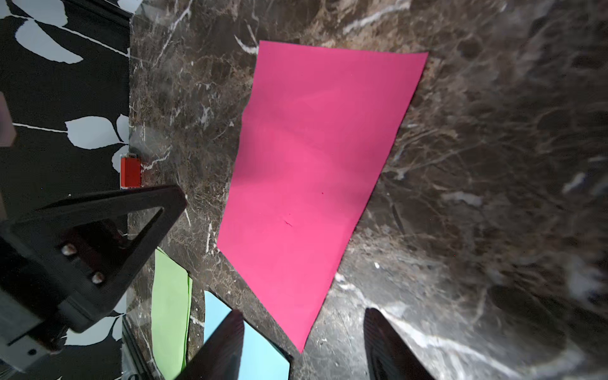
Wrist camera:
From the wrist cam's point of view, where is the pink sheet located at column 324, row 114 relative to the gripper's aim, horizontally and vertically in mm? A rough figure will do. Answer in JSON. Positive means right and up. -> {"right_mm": 16, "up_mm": 68}
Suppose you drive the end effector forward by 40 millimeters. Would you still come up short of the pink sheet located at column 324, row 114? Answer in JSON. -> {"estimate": true}
